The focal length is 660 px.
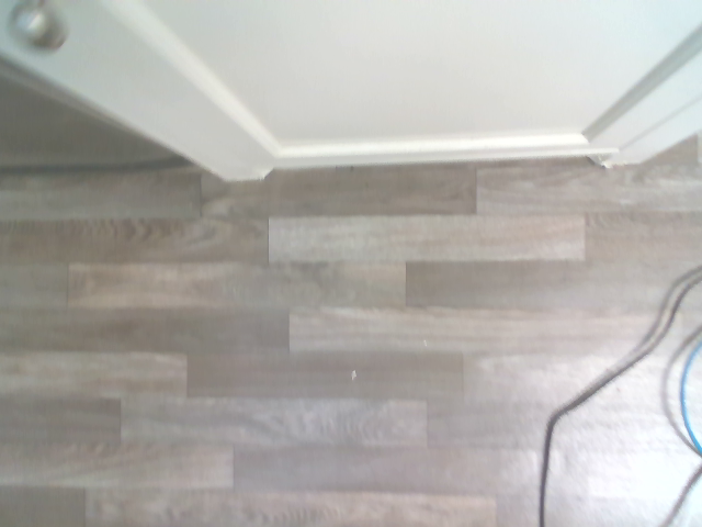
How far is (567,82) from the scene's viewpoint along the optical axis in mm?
617

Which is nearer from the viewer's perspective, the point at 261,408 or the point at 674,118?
the point at 674,118

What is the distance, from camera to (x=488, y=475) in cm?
92.5

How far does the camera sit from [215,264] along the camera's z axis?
0.96 metres

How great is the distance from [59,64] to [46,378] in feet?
2.08

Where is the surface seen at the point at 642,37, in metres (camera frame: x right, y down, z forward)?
(0.221, -0.168, 0.512)

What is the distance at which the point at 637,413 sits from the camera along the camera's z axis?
2.986 feet

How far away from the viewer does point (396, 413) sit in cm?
93.6

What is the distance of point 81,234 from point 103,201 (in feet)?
0.19

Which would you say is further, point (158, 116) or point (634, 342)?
point (634, 342)

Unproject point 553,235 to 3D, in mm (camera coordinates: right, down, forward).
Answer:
(278, -31, 924)

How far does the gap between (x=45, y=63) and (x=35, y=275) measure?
582 millimetres

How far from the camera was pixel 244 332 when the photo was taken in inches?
37.63

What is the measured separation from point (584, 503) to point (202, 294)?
0.60m

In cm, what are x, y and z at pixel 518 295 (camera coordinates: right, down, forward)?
(23.0, 5.3, 92.5)

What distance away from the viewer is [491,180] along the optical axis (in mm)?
931

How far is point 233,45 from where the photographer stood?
50.1 centimetres

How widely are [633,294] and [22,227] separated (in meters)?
0.87

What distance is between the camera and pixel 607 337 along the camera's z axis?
915 mm

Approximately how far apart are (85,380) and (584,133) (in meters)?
0.76
